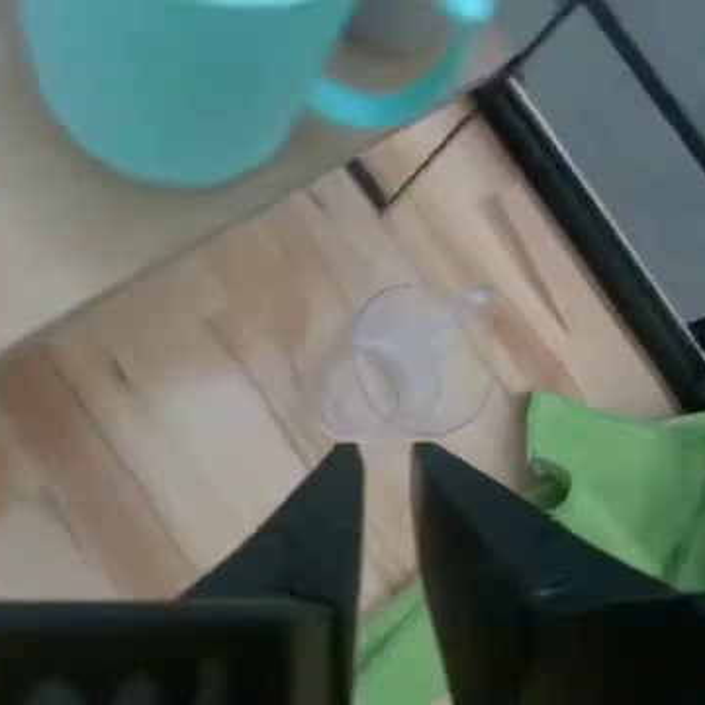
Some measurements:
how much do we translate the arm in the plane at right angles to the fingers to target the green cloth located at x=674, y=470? right 20.8 centimeters / down 15.1 centimeters
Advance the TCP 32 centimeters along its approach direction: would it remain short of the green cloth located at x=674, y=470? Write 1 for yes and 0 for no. 0
